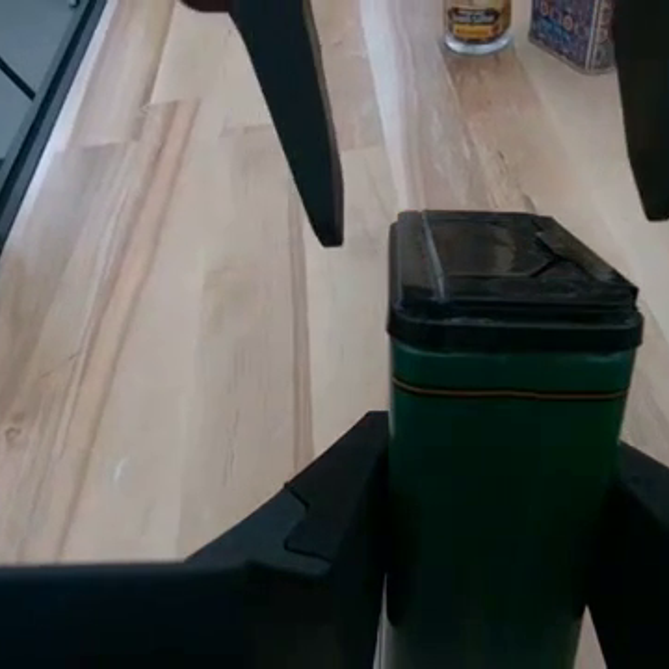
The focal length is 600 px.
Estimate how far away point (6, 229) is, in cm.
28.6
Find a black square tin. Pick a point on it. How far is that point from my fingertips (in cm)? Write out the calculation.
Where the fingertips would meet: at (483, 441), depth ≈ 10.9 cm
Black square tin: at (513, 402), depth ≈ 7.2 cm
Ahead = object depth − fingertip depth = 7.2 − 10.9 = -3.7 cm
Right of the fingertips ≈ 0.0 cm
Down from the fingertips ≈ -1.1 cm
Straight-line distance = √(ahead² + right² + down²) = √((-3.7)² + 0.0² + (-1.1)²) = 3.9 cm
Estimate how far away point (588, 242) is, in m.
0.257
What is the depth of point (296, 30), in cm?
9.8
